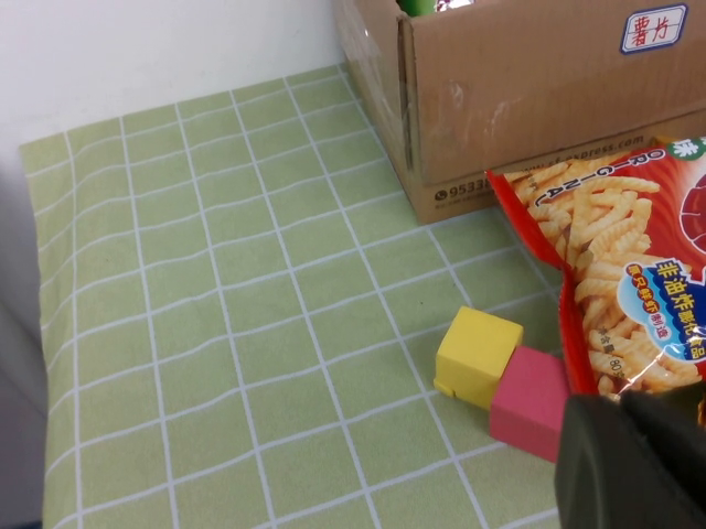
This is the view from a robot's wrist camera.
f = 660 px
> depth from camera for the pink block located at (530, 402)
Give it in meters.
0.324
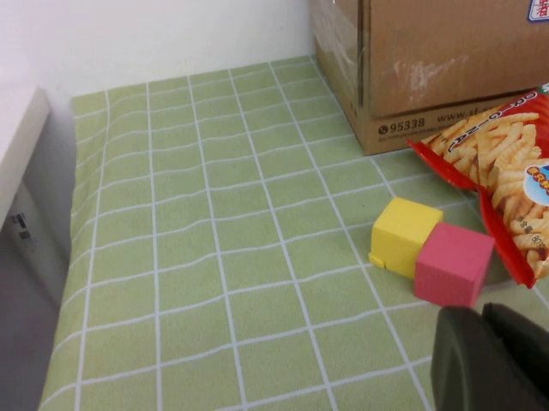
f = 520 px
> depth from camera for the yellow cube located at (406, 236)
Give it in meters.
0.333
